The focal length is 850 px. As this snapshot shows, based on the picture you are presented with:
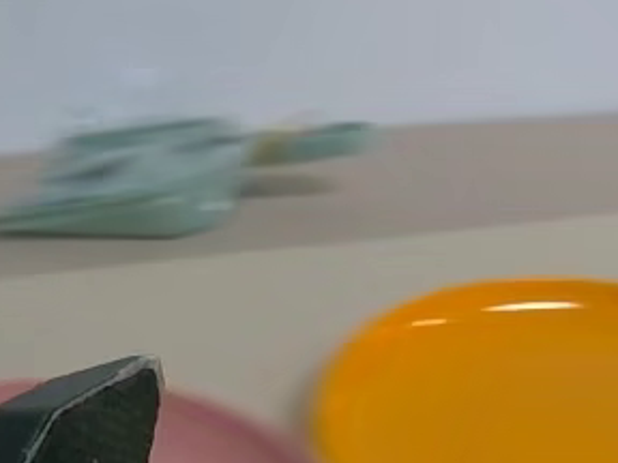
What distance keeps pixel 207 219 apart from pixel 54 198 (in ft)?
0.25

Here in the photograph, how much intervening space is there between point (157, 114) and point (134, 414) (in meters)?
0.51

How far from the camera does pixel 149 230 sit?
1.464 feet

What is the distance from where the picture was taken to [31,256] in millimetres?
426

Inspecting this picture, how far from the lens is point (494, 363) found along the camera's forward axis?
1.050ft

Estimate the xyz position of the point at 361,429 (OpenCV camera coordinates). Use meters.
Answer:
(0.017, 0.064, 0.269)

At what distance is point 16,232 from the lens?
44.4 centimetres

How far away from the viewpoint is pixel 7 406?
78 mm

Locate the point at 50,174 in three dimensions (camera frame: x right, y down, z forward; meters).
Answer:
(-0.148, -0.032, 0.504)

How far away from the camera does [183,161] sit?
1.567 ft

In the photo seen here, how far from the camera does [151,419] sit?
0.315ft

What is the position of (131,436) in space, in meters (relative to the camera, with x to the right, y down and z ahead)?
(-0.019, 0.022, 0.090)

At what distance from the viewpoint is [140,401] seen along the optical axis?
0.09 meters

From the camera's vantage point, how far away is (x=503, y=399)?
30.0 centimetres
